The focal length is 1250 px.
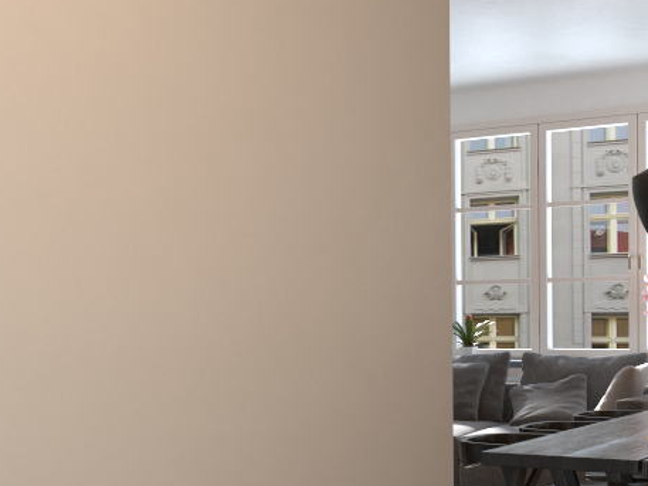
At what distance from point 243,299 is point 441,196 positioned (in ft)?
2.67

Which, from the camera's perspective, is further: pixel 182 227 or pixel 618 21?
pixel 618 21

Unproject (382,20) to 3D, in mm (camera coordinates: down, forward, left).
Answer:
(-439, 2558, -112)

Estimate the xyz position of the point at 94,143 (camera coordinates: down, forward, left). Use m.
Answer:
(-0.14, 1.77, 0.33)

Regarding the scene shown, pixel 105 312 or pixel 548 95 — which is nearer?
pixel 105 312

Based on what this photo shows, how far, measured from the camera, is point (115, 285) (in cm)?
180

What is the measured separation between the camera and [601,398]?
7.54 metres

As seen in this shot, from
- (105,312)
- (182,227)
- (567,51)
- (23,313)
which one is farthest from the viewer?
(567,51)

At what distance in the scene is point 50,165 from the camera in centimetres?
169

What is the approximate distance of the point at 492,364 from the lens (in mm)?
8542

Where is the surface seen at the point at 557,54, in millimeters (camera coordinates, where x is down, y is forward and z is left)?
(-1189, 8294, -1477)

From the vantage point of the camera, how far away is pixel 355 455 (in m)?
2.40

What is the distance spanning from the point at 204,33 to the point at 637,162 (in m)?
7.12

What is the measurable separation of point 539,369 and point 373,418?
19.8ft

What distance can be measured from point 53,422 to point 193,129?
0.55 metres

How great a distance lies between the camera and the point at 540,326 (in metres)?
9.02

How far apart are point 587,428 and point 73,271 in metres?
3.83

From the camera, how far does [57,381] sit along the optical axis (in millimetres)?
1679

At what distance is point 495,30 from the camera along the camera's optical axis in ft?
24.7

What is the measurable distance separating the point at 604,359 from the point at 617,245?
5667cm

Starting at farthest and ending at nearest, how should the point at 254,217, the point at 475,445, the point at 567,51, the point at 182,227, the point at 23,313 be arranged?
the point at 567,51 → the point at 475,445 → the point at 254,217 → the point at 182,227 → the point at 23,313

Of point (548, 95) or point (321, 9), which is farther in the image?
point (548, 95)

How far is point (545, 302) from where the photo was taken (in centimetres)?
902
